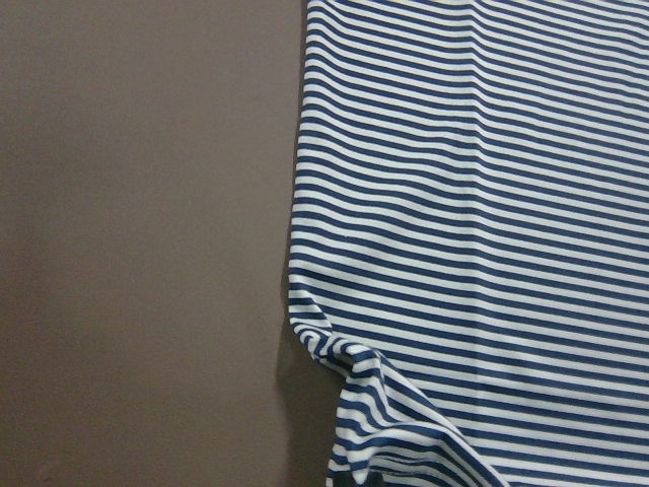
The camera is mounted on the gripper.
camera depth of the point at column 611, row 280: 218 mm
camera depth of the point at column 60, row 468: 170 mm
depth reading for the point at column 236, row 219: 200 mm
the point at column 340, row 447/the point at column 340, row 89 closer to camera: The point at column 340, row 447
